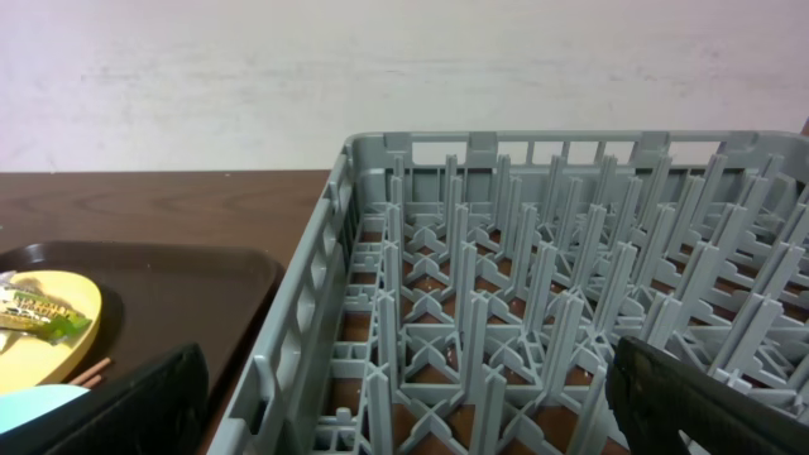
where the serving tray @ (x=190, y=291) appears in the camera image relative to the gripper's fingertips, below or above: above
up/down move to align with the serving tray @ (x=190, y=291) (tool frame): down: 14 centimeters
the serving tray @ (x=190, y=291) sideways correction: left: 20 centimeters
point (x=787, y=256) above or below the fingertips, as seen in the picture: above
